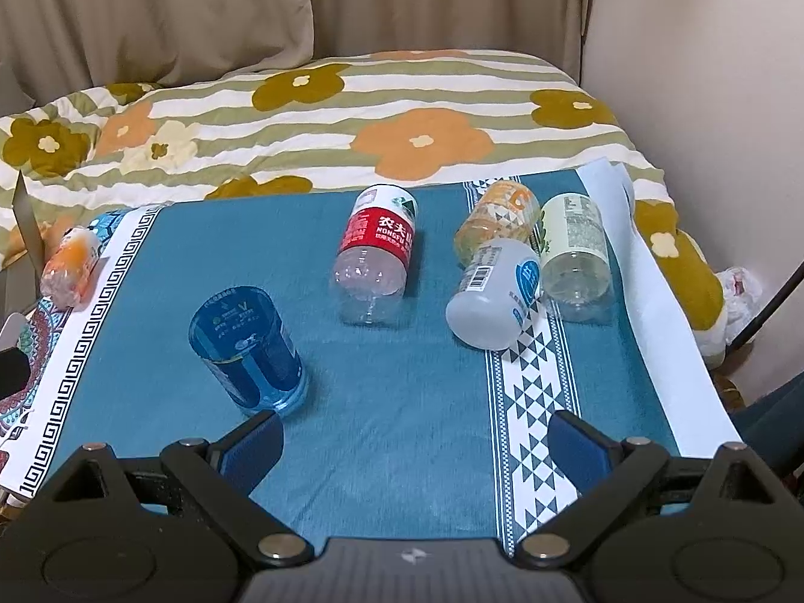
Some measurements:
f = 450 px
If you cut the photo in half but wanted to keep the blue cup located at column 236, row 332, which half would you keep, left or right?
Left.
If a cloth is pulled across the picture starting from the left edge, which gets covered first: the white bottle located at column 487, row 312 or the blue cup located at column 236, row 332?
The blue cup.
